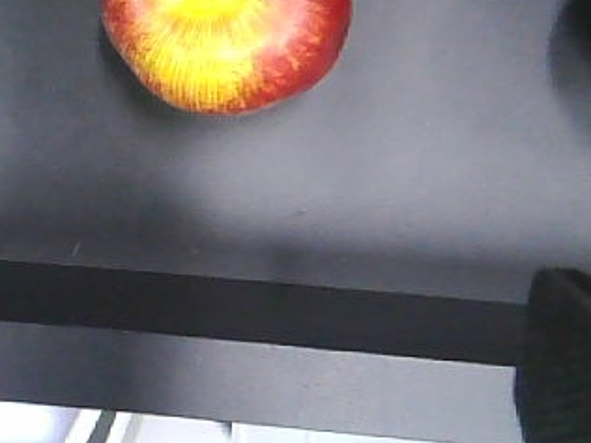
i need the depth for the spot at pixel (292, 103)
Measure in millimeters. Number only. 333
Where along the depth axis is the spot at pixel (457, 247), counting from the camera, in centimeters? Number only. 34.2
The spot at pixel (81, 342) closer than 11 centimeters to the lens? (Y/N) N.
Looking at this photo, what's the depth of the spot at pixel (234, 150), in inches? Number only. 13.2
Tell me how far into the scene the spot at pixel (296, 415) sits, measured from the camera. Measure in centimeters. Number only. 28.0
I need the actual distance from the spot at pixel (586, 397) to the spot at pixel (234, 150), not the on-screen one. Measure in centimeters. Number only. 23.3
